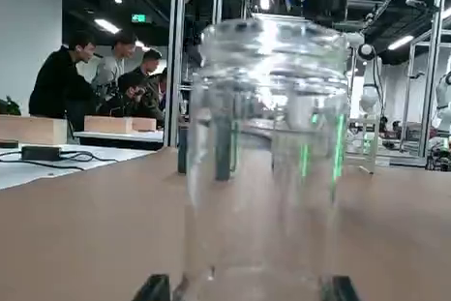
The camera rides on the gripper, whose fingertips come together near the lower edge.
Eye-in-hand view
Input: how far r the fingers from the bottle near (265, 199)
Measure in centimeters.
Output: 6.3
